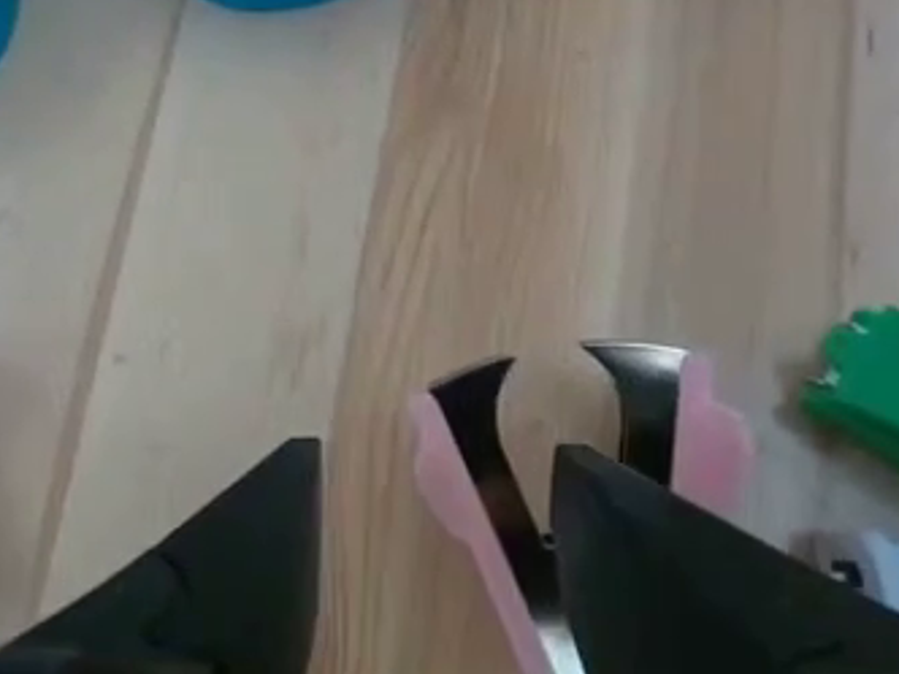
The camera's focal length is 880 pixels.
What is the forward (approach-axis) distance from the jaw tips to the pink staple remover at (683, 439) in centimetres? Number only.
2.0

Is the robot's tool lined up with the pink staple remover at (683, 439), allowing 1.9cm of error? Reply YES or NO.
NO

